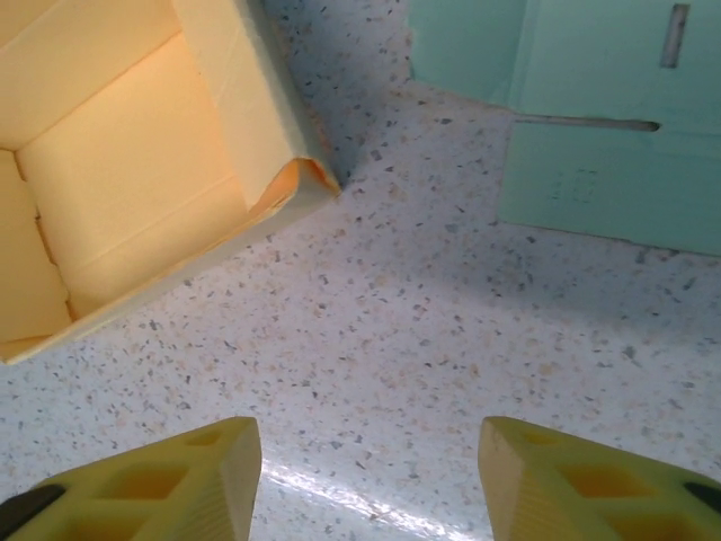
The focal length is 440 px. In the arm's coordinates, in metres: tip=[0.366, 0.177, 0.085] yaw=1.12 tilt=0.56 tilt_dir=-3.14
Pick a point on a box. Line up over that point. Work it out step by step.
Box: pixel (161, 149)
Where the gripper would land: (420, 375)
Gap right in the picture: about -0.111 m
Gap up in the picture: about 0.094 m
Picture right, in the arm's axes = (cos(yaw), sin(yaw)) = (cos(1.12), sin(1.12)) = (0.436, 0.900)
Picture up, in the arm's axes = (-sin(yaw), cos(yaw)) = (-0.900, 0.436)
Move = gap right * picture right + gap up * picture up = -0.111 * (0.436, 0.900) + 0.094 * (-0.900, 0.436) = (-0.133, -0.059) m
New position = tip + move = (0.366, 0.177) + (-0.133, -0.059) = (0.233, 0.118) m
Distance to move = sqrt((-0.133)^2 + (-0.059)^2) = 0.145 m
Lined up to begin with (within 0.02 m)? 0.145 >= 0.02, so no
